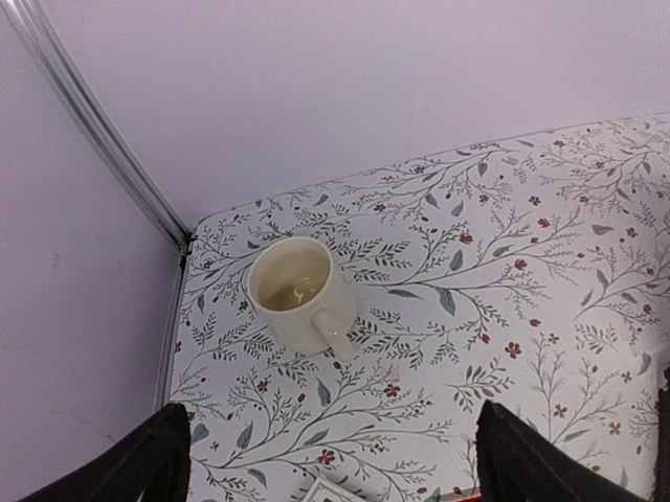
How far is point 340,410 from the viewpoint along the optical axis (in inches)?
12.78

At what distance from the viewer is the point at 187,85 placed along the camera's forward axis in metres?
0.41

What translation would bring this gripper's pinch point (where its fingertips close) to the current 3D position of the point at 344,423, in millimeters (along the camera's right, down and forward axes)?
(12, 118, 222)

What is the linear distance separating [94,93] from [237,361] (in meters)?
0.40

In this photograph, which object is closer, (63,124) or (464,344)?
(464,344)

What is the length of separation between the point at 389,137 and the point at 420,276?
218mm

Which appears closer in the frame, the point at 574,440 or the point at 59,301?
the point at 574,440

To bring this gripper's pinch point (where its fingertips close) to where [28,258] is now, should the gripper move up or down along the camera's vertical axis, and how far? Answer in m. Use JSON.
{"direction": "up", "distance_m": 0.039}

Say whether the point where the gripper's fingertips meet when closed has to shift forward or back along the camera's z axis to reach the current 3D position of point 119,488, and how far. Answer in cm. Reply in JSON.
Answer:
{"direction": "back", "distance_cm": 3.9}

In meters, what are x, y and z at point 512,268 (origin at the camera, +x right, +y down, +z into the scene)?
(0.205, 0.025, 0.370)

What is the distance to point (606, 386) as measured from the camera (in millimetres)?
256

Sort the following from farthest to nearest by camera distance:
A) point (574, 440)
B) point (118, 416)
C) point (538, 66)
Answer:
point (538, 66), point (118, 416), point (574, 440)

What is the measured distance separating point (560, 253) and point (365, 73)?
0.33 meters

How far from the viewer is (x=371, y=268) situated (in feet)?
1.39

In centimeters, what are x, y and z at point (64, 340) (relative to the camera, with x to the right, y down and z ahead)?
(-29.7, 10.4, 31.1)

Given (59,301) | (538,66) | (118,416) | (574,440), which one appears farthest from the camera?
(538,66)

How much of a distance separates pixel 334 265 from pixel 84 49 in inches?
16.54

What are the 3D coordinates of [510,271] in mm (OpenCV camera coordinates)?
(201, 28, 368)

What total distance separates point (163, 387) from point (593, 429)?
503 millimetres

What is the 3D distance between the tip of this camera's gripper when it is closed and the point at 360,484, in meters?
0.24

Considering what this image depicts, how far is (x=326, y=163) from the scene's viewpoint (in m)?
0.52

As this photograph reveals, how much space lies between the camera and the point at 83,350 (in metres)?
0.33

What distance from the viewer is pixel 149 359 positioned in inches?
17.40

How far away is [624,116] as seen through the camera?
0.47m

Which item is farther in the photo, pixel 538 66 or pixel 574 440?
pixel 538 66

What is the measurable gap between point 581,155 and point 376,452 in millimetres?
500

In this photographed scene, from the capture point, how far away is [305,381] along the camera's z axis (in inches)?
13.94
